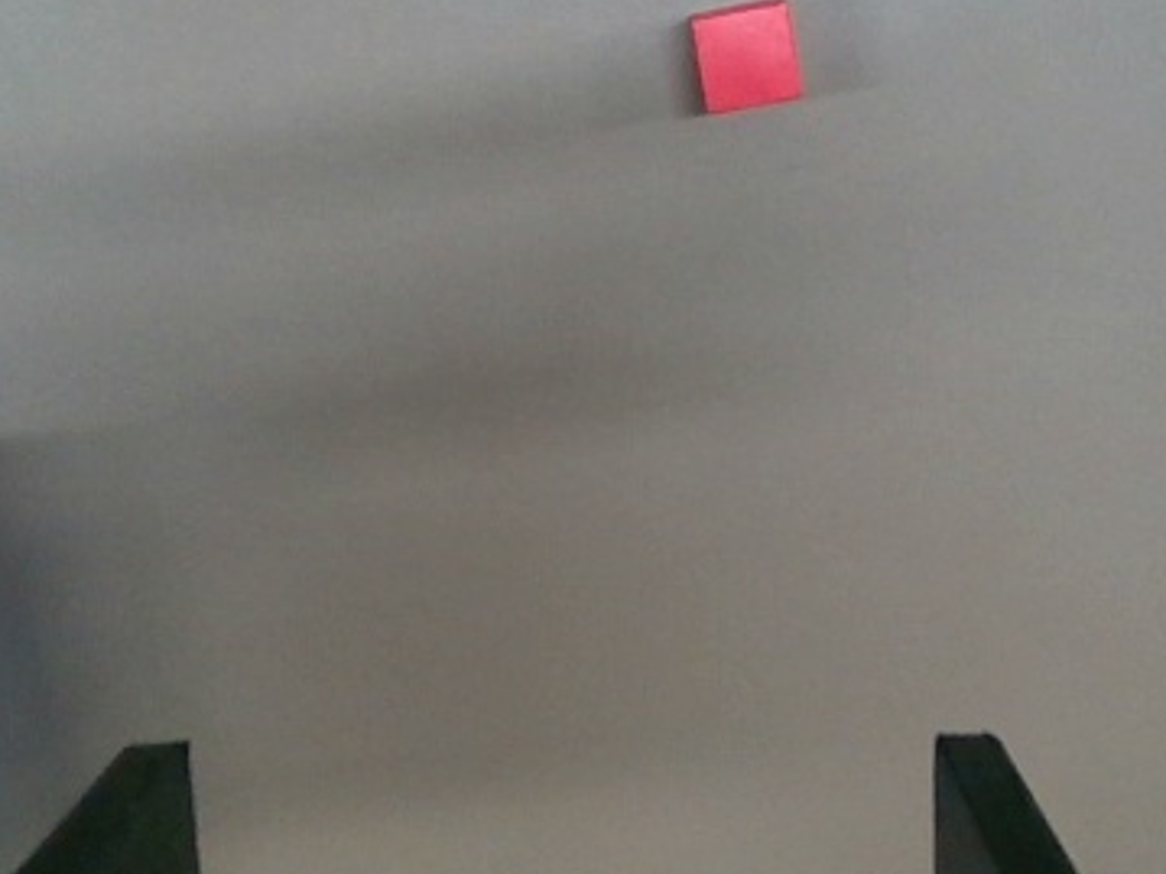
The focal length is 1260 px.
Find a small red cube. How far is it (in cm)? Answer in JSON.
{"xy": [748, 56], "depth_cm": 45.3}
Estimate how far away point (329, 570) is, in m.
0.549
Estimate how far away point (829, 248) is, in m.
0.503
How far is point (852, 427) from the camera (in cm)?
52.3
